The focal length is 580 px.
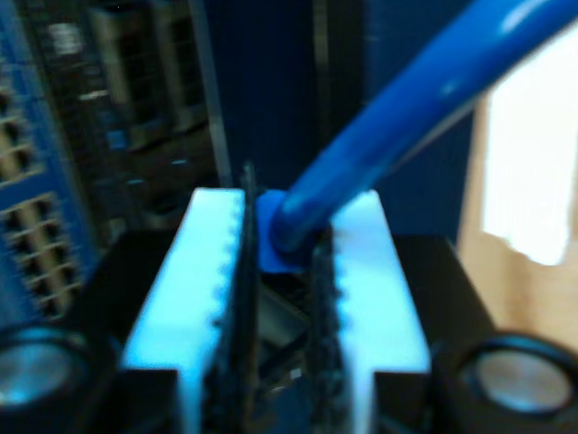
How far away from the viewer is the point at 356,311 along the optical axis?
0.074m

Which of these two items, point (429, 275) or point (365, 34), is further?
point (365, 34)

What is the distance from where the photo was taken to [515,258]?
33.8cm

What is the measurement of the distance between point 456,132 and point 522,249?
0.078 m

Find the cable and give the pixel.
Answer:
(419,97)

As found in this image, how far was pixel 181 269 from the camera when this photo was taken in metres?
0.082

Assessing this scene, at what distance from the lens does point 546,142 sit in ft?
0.964

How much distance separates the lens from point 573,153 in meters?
0.285

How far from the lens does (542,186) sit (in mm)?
306

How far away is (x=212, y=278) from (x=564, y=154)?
258 mm

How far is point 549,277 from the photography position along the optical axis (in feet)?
1.064

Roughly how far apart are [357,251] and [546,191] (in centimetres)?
25.2

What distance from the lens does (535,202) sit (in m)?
0.313

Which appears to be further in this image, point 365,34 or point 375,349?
point 365,34

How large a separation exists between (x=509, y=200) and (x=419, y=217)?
85 mm

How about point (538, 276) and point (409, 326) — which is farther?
point (538, 276)

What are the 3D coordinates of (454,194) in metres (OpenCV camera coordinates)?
(0.105, -0.014, 0.370)

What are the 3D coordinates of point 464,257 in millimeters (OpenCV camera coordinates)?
(110, 26, 367)
